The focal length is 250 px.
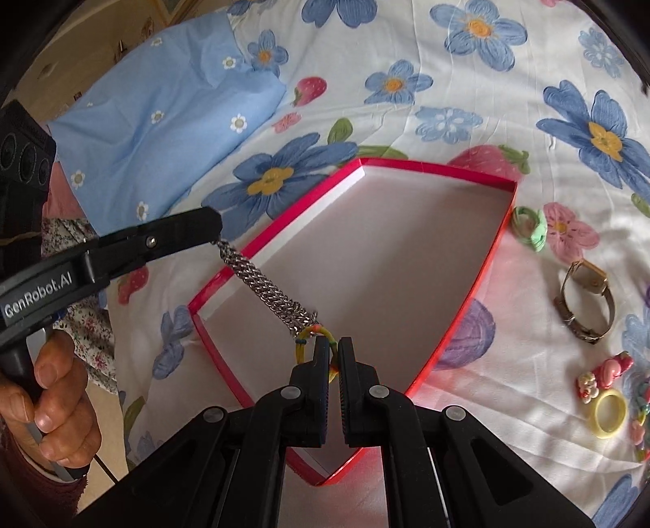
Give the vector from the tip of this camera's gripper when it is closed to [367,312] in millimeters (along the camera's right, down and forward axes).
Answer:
(27, -11, 57)

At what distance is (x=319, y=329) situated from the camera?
134 mm

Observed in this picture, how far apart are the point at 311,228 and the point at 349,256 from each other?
0.241 ft

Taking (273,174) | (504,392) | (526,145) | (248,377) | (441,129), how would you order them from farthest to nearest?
(273,174), (441,129), (526,145), (248,377), (504,392)

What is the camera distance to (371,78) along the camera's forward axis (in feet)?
1.326

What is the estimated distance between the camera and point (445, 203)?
0.231 metres

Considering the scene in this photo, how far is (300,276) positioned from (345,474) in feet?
0.576

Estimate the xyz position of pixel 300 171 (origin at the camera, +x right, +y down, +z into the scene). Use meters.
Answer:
(-0.046, -0.168, 0.368)

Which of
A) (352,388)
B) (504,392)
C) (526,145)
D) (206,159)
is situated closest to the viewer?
(352,388)

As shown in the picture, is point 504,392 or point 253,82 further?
point 253,82

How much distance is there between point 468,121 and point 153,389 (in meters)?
0.542

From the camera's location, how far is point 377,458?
0.368ft

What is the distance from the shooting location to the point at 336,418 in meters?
0.141

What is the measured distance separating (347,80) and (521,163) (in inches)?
16.90

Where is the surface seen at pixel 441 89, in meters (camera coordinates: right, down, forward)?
(0.207, -0.352, 0.332)

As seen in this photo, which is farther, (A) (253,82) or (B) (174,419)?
(A) (253,82)

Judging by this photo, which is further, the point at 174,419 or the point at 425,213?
the point at 425,213

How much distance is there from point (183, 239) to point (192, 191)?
481 mm

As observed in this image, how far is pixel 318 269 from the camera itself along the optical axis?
0.236 metres

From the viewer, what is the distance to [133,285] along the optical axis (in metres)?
0.355

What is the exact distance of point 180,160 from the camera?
18.45 inches

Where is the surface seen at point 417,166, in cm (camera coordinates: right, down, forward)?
(10.3, -13.2, 26.2)

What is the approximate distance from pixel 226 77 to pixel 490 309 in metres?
0.867

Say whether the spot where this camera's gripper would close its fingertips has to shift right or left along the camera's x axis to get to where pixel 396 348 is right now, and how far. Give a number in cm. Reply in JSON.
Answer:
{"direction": "right", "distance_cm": 4.3}

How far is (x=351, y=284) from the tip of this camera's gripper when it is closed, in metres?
0.087

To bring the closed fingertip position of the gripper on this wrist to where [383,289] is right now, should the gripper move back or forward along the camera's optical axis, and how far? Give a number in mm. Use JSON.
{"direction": "forward", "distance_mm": 65}

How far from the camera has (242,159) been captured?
18.88 inches
